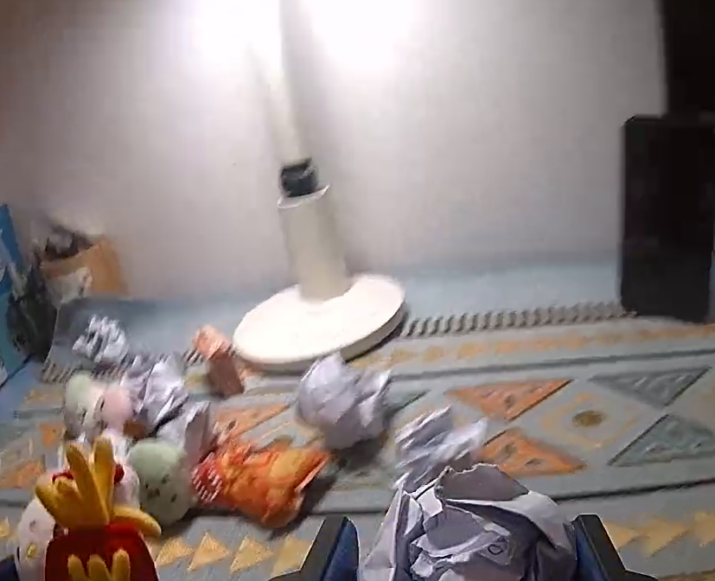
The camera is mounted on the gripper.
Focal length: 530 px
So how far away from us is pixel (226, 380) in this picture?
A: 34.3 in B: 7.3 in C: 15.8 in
C
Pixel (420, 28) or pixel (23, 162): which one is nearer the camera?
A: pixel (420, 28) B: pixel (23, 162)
A
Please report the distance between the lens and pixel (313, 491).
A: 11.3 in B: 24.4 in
A
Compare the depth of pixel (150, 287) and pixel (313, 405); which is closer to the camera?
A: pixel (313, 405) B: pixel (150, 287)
A
